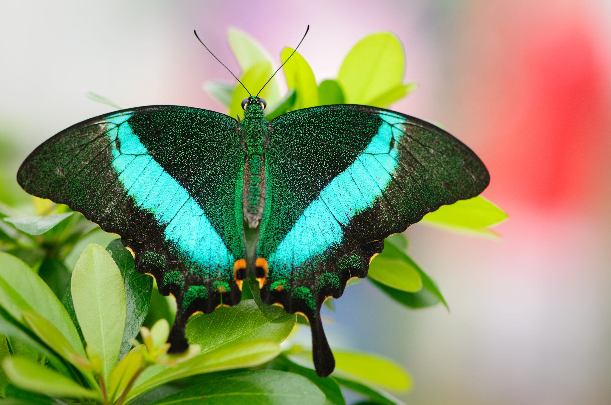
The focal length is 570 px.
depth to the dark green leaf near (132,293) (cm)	11.5
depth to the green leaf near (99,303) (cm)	10.6
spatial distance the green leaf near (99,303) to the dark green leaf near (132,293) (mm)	10
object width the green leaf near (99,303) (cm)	0.9
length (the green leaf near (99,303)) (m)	0.027
